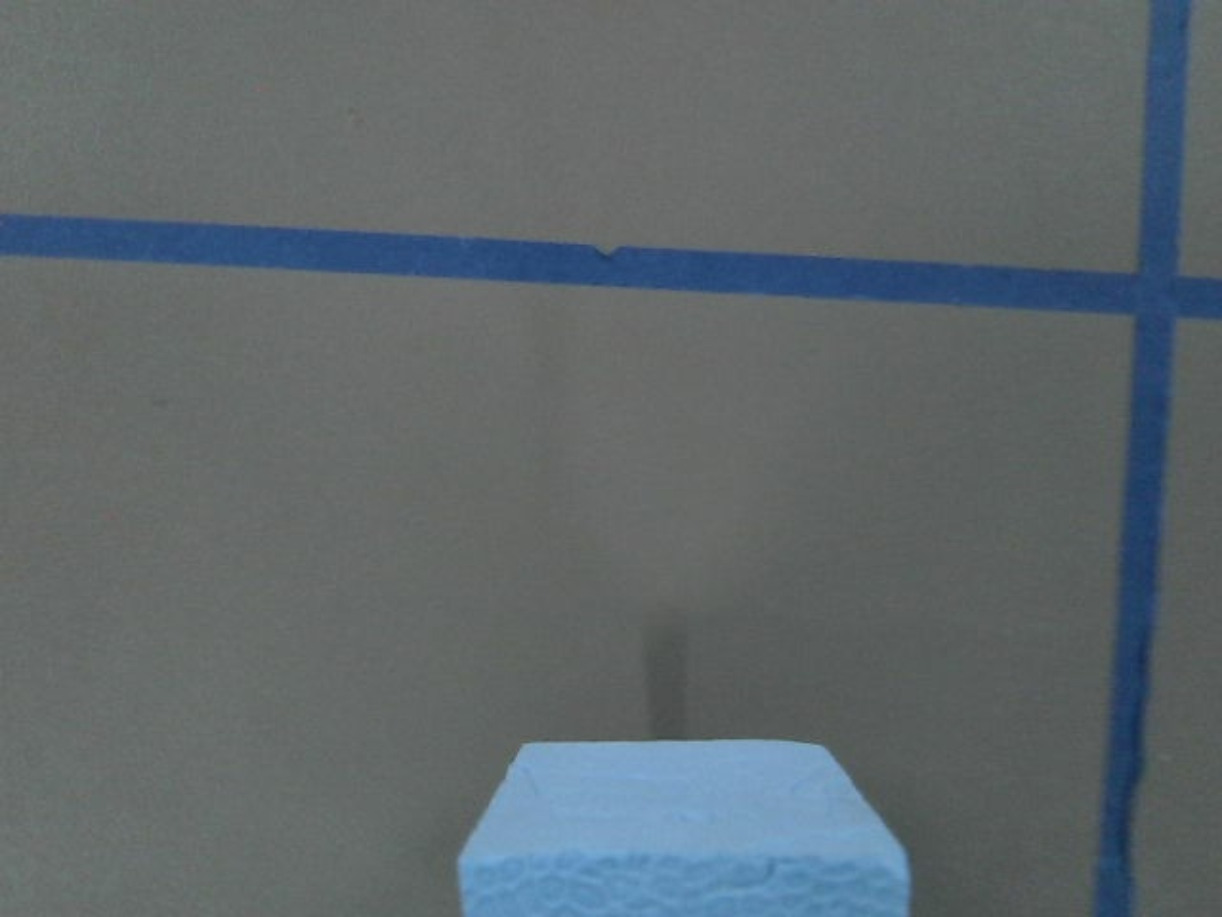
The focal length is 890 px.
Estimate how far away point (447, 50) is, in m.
0.22
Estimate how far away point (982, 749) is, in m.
0.22
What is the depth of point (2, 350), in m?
0.22
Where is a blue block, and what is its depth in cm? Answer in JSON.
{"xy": [596, 830], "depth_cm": 13.2}
